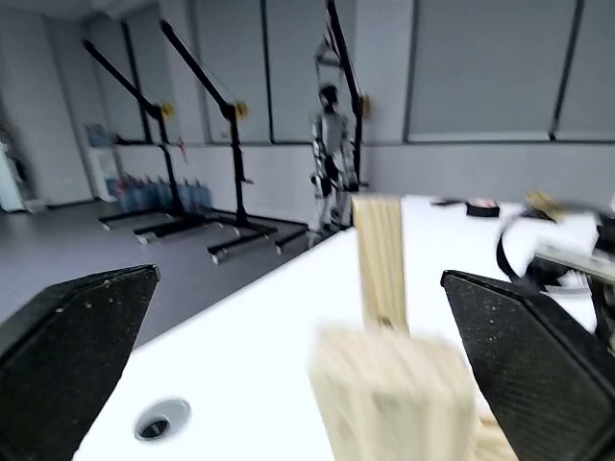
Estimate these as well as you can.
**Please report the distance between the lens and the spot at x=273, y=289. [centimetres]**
The depth of the spot at x=273, y=289 is 57.7 cm.

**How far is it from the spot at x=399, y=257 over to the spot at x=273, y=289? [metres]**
The estimated distance from the spot at x=273, y=289 to the spot at x=399, y=257 is 0.448 m.

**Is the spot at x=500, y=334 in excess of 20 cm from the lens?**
No.

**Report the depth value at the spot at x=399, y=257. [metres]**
The spot at x=399, y=257 lies at roughly 0.150 m from the camera.

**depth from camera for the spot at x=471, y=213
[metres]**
The distance from the camera to the spot at x=471, y=213 is 1.034 m.

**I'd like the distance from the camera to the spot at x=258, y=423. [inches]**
The camera is separated from the spot at x=258, y=423 by 12.2 in.

